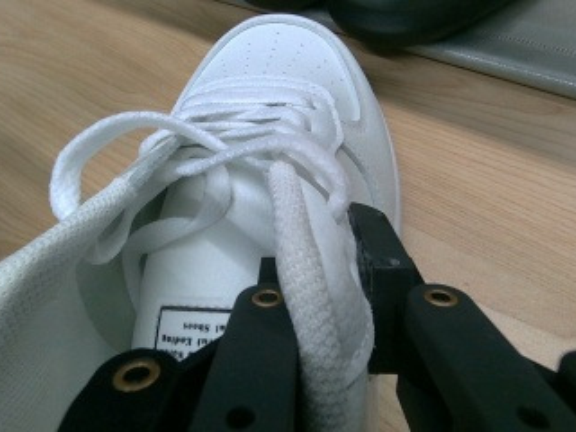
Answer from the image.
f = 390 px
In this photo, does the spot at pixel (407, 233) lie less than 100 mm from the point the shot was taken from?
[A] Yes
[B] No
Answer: B
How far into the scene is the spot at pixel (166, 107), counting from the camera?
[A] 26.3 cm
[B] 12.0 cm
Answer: A
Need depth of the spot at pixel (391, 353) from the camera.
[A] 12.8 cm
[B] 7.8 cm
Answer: B
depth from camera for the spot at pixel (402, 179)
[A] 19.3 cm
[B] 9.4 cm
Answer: A
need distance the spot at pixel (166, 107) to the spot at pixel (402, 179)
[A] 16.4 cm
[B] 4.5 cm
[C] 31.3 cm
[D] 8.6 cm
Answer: A
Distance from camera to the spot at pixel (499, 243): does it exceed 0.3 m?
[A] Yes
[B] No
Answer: B
